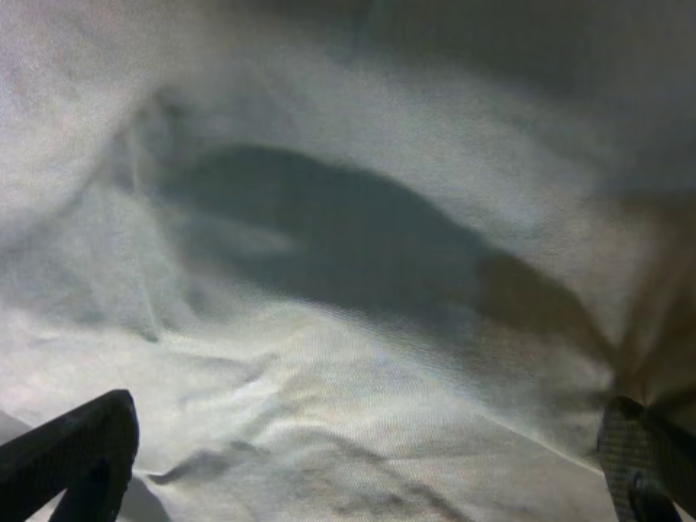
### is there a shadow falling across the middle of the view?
yes, a dark one

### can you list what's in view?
pale fabric, two black gripper fingers, some shadows

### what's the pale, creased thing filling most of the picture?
a piece of cloth

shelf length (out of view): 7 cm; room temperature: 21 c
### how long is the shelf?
the shelf is 7 cm long.

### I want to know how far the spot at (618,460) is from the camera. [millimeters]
87 mm

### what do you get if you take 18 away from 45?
taking 18 away from 45 leaves 27.

